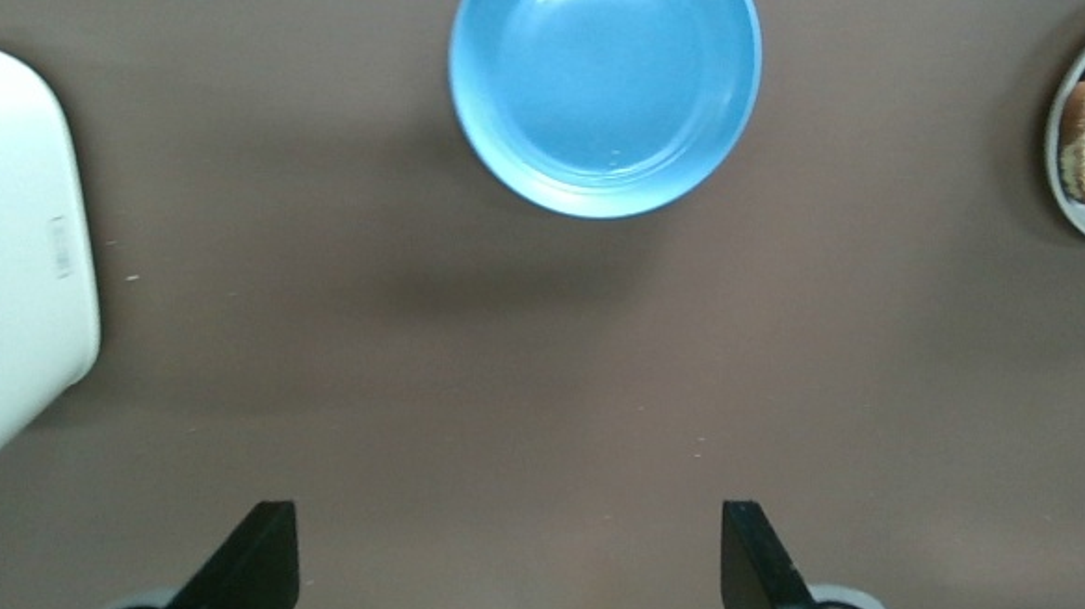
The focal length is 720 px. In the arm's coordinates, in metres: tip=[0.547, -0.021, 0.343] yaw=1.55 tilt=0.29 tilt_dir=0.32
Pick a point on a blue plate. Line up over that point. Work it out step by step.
Blue plate: pixel (608, 49)
Where the gripper would land: (490, 163)
Error right in the image ≈ 0.082 m
Error up in the image ≈ 0.068 m
Image right, in the arm's axes = (cos(yaw), sin(yaw)) = (cos(1.55), sin(1.55)) = (0.021, 1.000)
Image up, in the arm's axes = (-sin(yaw), cos(yaw)) = (-1.000, 0.021)
Move = error right × image right + error up × image up = 0.082 × (0.021, 1.000) + 0.068 × (-1.000, 0.021) = (-0.066, 0.083) m
Target = tip + move = (0.547, -0.021) + (-0.066, 0.083) = (0.481, 0.062) m
Distance to move = √((-0.066)² + 0.083²) = 0.106 m
Lined up to begin with (within 0.02 m)? 0.106 ≥ 0.02, so no
